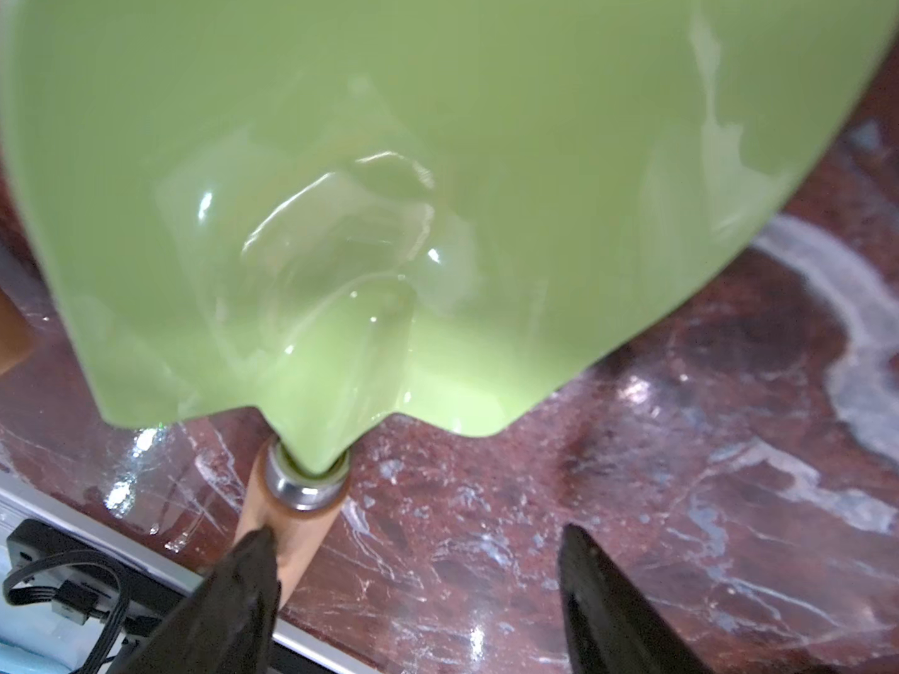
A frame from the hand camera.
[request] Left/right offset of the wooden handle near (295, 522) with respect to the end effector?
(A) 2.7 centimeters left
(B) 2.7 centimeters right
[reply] A
